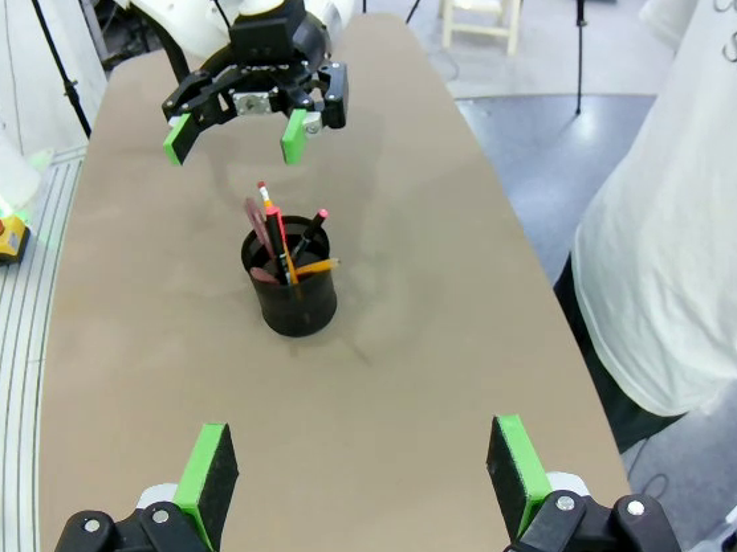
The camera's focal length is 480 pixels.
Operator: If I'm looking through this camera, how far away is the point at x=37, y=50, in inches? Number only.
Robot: 53.3
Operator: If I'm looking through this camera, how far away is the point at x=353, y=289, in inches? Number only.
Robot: 20.9
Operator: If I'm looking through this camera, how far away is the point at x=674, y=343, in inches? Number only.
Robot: 19.6
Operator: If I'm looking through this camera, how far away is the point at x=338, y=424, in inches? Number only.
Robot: 17.5
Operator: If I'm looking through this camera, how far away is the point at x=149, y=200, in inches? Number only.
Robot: 24.2
